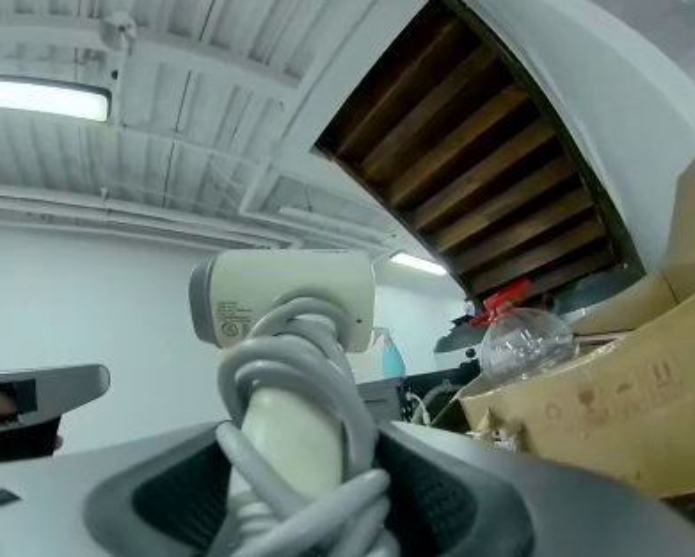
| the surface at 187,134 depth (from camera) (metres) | 1.61 |
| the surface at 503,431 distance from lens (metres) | 0.40 |
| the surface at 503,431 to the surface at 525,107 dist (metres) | 1.79 |
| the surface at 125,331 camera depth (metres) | 1.67 |
